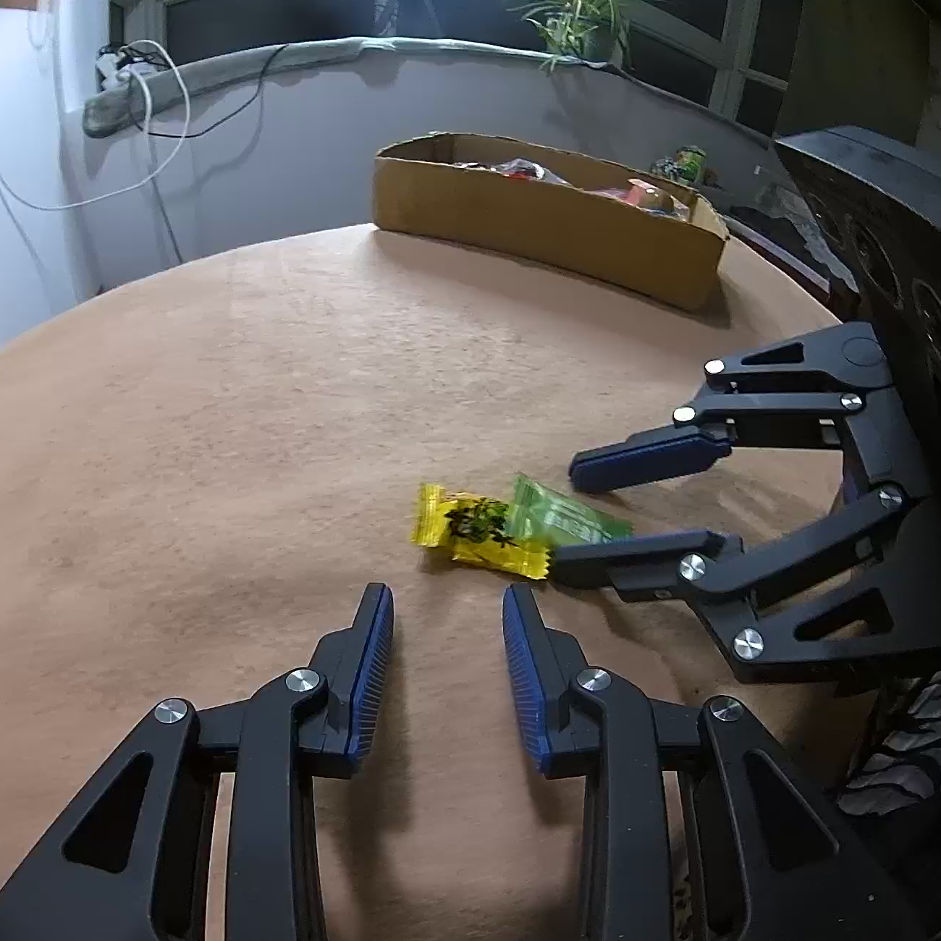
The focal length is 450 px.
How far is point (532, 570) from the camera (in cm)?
13.8
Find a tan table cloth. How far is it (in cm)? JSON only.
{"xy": [173, 488], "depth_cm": 15.2}
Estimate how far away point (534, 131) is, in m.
0.618
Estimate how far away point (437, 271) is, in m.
0.264
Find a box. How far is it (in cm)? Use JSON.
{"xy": [567, 226], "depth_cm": 25.2}
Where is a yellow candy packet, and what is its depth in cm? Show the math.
Position in the image: (466, 524)
Edge pixels: (416, 515), (546, 547)
Apparent span = √((546 - 416)² + (547 - 515)²) = 134 px
True span ≈ 4.3 cm
Depth = focal length · true span / apparent span = 450 · 4.3 / 134 = 14.4 cm
